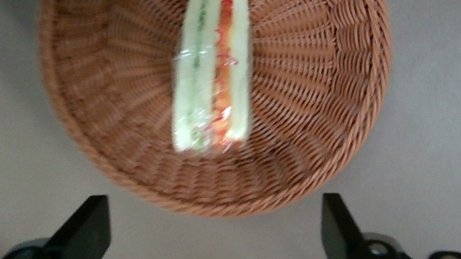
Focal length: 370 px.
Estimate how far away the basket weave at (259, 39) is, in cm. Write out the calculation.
Physical size: about 28.5 cm
Endpoints: (39, 39), (390, 39)
Size in the image = 390 - 39 = 351 px
Distance from the camera = focal length * physical size / size in the image = 370 * 28.5 / 351 = 30.0 cm
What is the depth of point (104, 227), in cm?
14.1
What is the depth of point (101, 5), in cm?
32.9
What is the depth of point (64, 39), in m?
0.313
